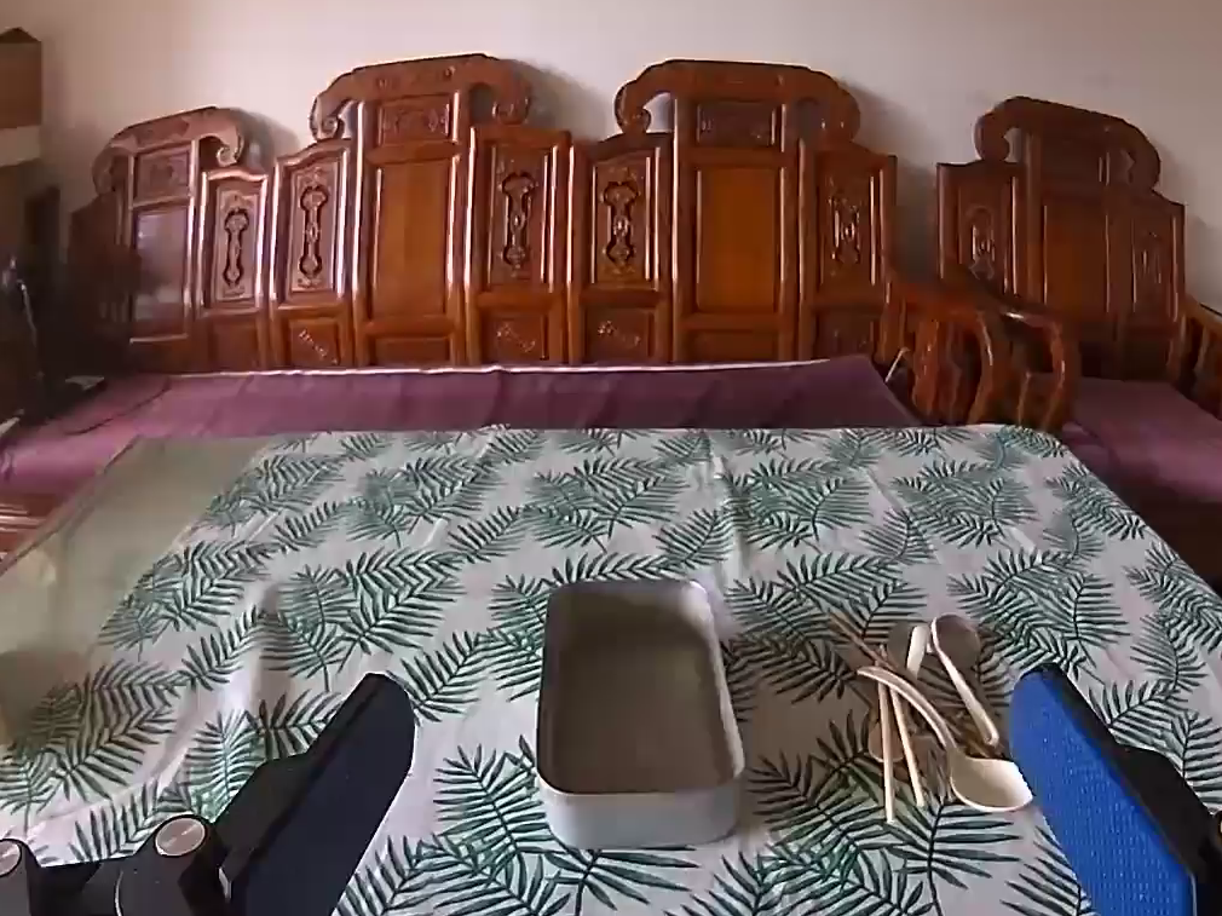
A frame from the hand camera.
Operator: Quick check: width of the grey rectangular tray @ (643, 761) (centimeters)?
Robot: 13.7 cm
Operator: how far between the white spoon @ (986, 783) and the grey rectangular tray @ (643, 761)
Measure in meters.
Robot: 0.234 m
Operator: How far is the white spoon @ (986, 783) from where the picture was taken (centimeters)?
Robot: 44.9 cm
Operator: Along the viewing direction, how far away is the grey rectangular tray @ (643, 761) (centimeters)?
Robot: 46.9 cm
